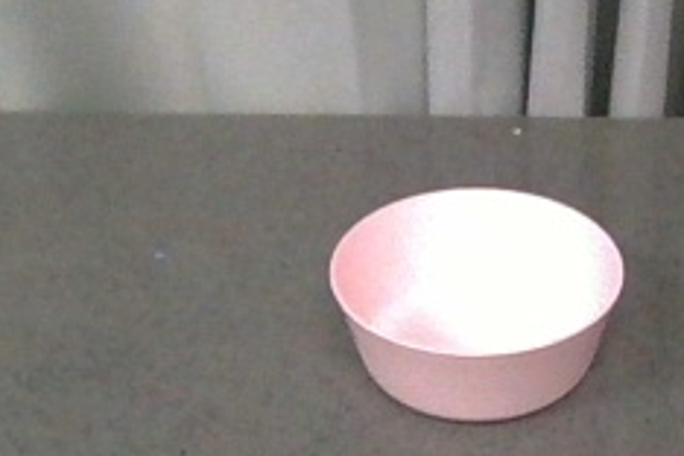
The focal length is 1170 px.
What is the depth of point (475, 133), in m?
0.682
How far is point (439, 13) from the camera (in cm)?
65.9
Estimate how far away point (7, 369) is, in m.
0.495
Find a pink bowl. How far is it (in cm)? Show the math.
Pixel: (472, 290)
Opposite edges: (340, 304), (615, 304)
Apparent size = 615 − 340 = 275 px
True size ≈ 11.3 cm
Depth = focal length × true size / apparent size = 1170 × 11.3 / 275 = 48.1 cm
